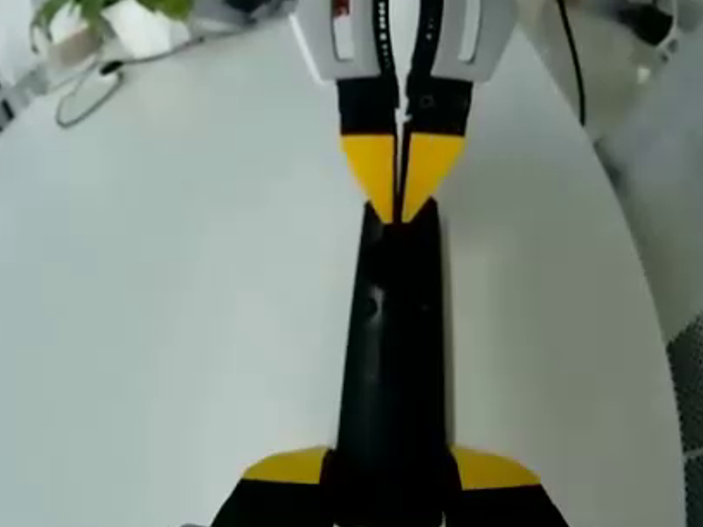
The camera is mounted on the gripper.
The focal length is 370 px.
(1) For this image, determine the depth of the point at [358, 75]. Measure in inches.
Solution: 4.7 inches
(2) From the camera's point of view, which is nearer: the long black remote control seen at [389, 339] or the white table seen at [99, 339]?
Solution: the long black remote control
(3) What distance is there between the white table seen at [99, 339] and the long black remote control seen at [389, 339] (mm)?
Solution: 160 millimetres
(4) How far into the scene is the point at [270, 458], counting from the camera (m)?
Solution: 0.090 metres
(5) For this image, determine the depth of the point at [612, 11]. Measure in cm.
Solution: 195.9 centimetres
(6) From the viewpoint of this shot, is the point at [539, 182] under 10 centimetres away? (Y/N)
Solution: N
